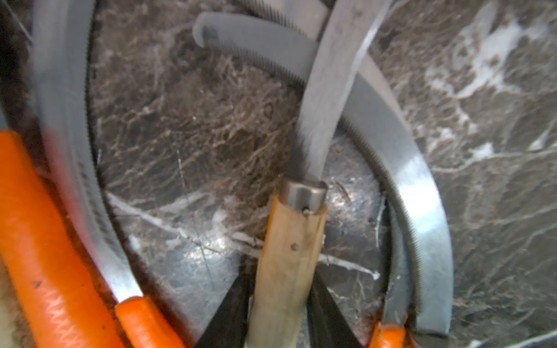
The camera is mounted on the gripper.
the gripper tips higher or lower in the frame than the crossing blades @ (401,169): lower
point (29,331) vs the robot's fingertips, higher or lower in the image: lower
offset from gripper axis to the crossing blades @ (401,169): right: 0.05 m, up: 0.06 m
